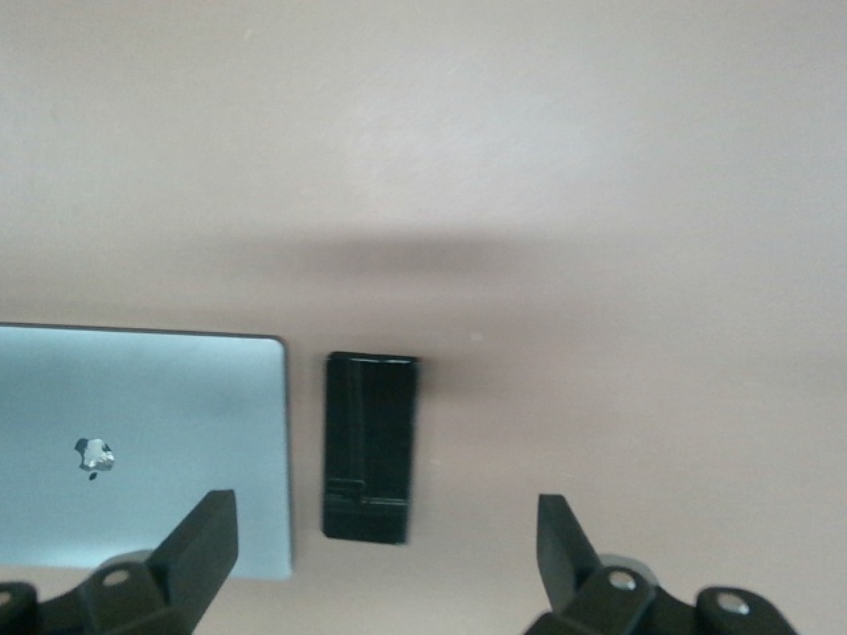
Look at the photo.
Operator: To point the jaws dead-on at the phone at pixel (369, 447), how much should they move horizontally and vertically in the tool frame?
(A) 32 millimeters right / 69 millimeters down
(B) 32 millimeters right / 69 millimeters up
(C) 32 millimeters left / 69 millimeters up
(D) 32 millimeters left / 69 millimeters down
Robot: D
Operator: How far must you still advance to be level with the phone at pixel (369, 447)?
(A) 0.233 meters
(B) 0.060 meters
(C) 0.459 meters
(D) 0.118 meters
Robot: A
